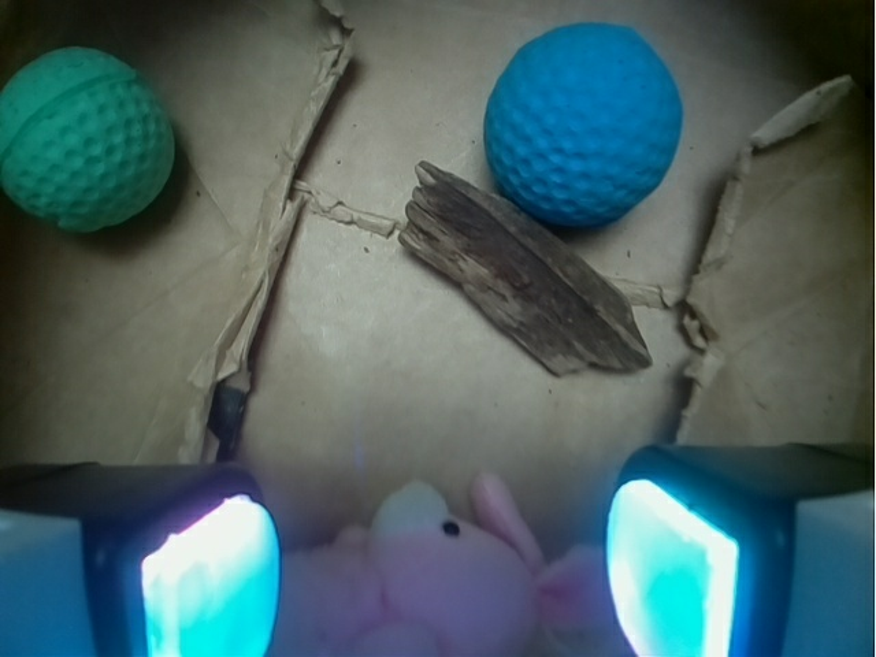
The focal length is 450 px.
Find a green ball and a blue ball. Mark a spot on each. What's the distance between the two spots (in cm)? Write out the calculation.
Green ball: pixel (85, 138), depth ≈ 8.5 cm
Blue ball: pixel (585, 123), depth ≈ 7.9 cm
Difference across the image ≈ 9.7 cm
Depth difference = 8.5 - 7.9 = 0.6 cm
Distance = √(difference across the image² + depth difference²) = √(9.7² + 0.6²) = 9.7 cm
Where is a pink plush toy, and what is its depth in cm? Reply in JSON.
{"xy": [440, 582], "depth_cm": 8.5}
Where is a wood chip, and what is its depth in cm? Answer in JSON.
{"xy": [523, 273], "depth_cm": 10.1}
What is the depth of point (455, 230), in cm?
10.1
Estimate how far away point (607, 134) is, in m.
0.079
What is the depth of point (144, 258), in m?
0.117
